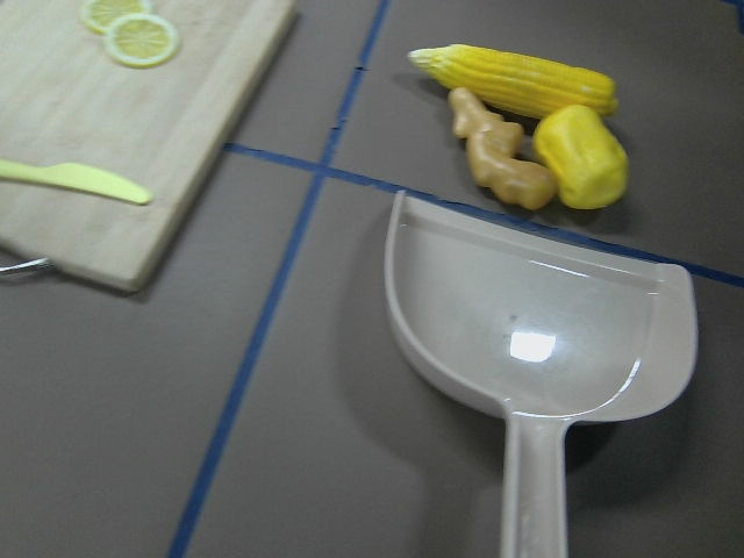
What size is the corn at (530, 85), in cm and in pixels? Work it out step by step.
Actual size ≈ 18.4 cm
Opposite edges: (409, 59), (616, 105)
Size in the image = sqrt((616 - 409)^2 + (105 - 59)^2) = 212 px
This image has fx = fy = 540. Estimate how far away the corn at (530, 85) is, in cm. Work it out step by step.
Distance = focal length * actual size / size in the image = 540 * 18.4 / 212 = 46.9 cm
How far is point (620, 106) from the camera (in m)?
0.528
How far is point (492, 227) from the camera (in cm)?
44.2
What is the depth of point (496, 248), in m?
0.435
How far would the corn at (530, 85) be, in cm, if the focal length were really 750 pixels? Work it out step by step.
Distance = focal length * actual size / size in the image = 750 * 18.4 / 212 = 65.1 cm
